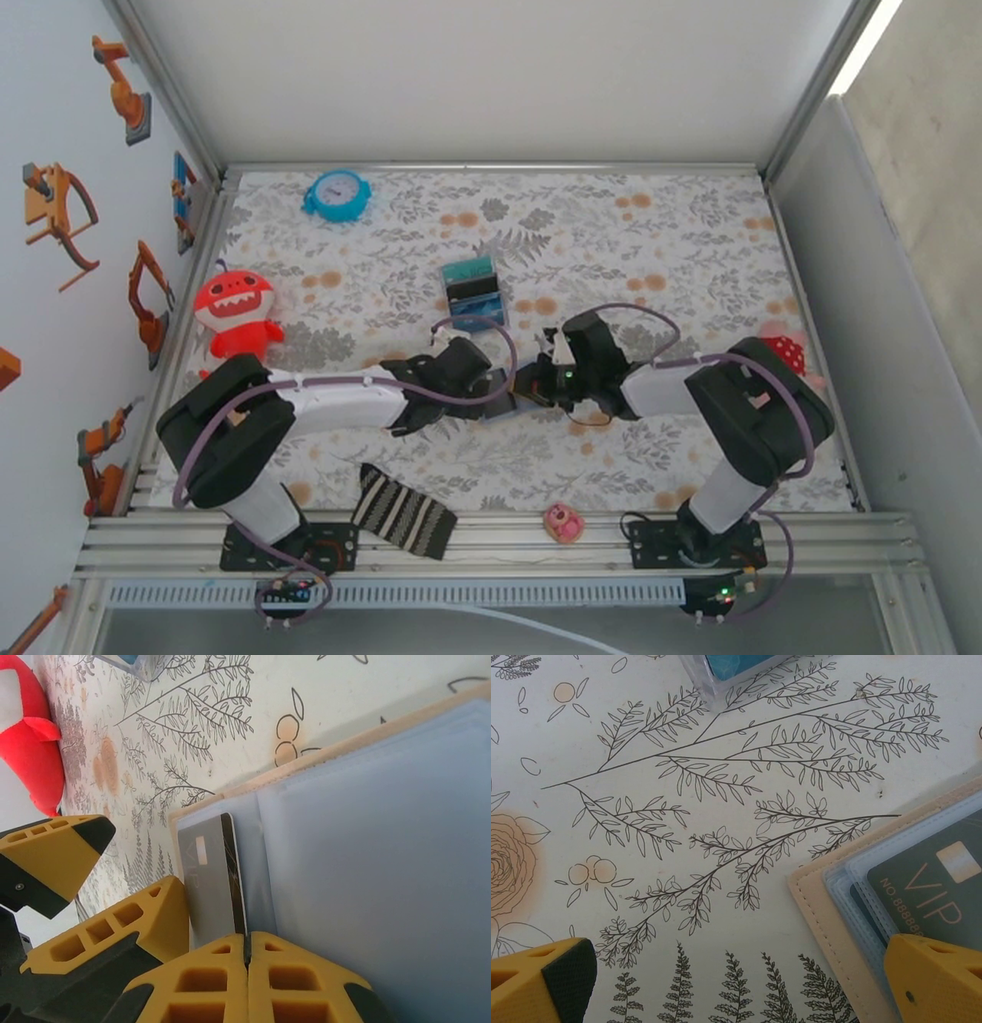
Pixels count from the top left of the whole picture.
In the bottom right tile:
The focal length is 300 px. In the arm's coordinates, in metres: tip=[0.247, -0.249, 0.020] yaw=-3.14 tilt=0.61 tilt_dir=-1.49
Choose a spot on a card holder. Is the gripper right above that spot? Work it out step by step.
Card holder: pixel (818, 911)
Spot straight below the gripper: (741, 943)
Error right in the image ≈ 0.028 m
Error up in the image ≈ 0.011 m
Image right, in the arm's axes = (cos(yaw), sin(yaw)) = (cos(-3.14), sin(-3.14)) = (-1.000, -0.002)
Image up, in the arm's axes = (-sin(yaw), cos(yaw)) = (0.002, -1.000)
Move = error right × image right + error up × image up = 0.028 × (-1.000, -0.002) + 0.011 × (0.002, -1.000) = (-0.028, -0.011) m
Goal = tip + move = (0.247, -0.249) + (-0.028, -0.011) = (0.219, -0.260) m
Length of the move = √((-0.028)² + (-0.011)²) = 0.030 m
Lined up (within 0.02 m)? 0.030 ≥ 0.02, so no
